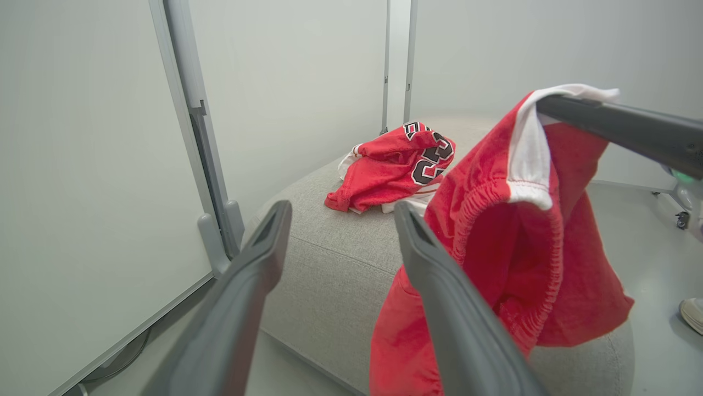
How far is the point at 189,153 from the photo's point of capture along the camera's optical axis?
597 millimetres

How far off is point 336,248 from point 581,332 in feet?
0.871

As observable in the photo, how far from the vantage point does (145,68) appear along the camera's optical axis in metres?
0.486

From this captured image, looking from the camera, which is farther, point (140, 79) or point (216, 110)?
point (216, 110)

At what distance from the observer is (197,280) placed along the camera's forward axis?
675mm

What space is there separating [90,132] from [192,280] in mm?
397

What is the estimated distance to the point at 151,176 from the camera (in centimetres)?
53.3

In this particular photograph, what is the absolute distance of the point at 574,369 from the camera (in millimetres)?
243

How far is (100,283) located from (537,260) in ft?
2.227

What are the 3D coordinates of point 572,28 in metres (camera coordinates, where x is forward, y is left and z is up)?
(0.920, -0.780, 0.571)

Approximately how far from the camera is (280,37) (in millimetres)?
748

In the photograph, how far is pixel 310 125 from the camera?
0.957m

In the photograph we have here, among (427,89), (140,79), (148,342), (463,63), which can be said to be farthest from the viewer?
(427,89)

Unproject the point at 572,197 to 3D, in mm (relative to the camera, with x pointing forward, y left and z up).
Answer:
(153, -127, -5)

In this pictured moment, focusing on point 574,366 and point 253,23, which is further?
point 253,23

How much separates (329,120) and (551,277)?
0.986 meters

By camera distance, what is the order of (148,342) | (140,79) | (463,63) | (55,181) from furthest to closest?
1. (463,63)
2. (148,342)
3. (140,79)
4. (55,181)

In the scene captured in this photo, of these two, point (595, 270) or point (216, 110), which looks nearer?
point (595, 270)

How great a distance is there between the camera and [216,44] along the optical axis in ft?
1.953

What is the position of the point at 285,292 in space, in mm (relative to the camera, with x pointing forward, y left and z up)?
(413, 102, -159)

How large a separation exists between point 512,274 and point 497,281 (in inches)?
0.41

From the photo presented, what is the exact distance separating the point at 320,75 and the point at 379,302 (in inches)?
32.77

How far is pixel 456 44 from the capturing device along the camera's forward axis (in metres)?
1.171
